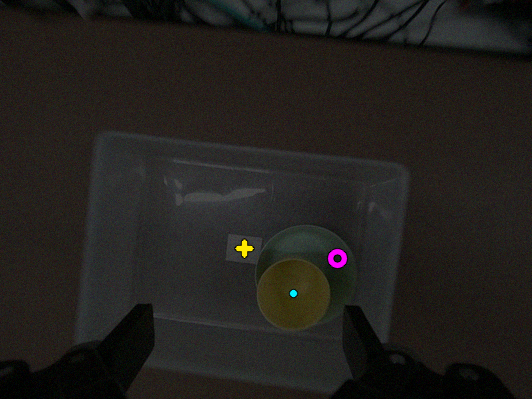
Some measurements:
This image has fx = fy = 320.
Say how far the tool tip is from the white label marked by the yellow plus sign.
26.4 cm
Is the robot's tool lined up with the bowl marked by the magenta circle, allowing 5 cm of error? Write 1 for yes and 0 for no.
0
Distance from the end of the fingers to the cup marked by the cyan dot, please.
21.8 cm
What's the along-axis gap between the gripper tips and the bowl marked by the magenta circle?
23.9 cm
